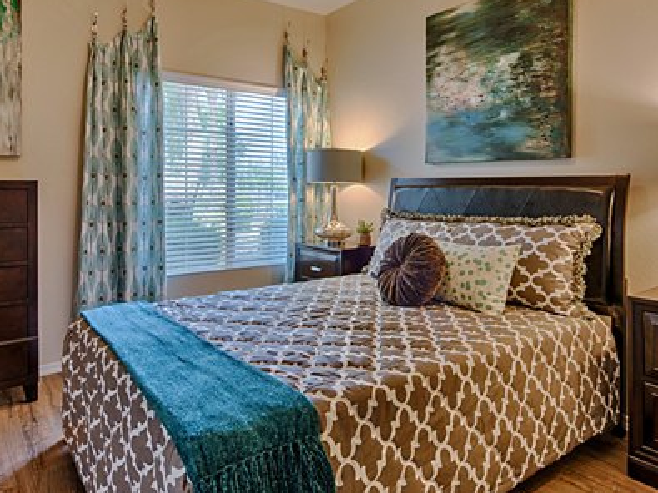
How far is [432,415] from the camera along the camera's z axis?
163 cm

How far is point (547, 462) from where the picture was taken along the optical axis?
6.73 ft

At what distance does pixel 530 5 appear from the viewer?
9.21ft

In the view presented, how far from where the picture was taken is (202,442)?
1.19m

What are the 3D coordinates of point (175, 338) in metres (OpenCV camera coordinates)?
(-0.59, 0.35, 1.90)

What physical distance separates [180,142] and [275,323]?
2.21m

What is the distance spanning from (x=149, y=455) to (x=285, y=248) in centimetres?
310

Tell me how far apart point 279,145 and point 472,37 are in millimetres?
1885

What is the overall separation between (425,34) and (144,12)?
6.78 ft

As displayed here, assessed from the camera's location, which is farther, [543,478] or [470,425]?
[543,478]

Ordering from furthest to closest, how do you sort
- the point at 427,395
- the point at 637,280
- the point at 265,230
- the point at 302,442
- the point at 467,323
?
the point at 265,230, the point at 637,280, the point at 467,323, the point at 427,395, the point at 302,442

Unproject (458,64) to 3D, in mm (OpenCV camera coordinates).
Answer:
(880, -1238, 3237)

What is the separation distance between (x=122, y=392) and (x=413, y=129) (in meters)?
2.83

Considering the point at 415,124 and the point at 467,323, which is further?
the point at 415,124

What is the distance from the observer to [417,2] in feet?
11.7

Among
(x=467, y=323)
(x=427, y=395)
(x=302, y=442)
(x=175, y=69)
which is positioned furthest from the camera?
(x=175, y=69)

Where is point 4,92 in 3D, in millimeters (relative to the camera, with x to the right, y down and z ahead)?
(-2040, -971, 3035)

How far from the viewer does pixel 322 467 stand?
1.33 meters

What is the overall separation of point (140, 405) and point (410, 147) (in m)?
2.86

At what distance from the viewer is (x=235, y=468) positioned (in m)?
1.20

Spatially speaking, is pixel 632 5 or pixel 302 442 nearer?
pixel 302 442

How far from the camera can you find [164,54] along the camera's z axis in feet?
11.9

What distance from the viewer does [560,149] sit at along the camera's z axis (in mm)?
2750
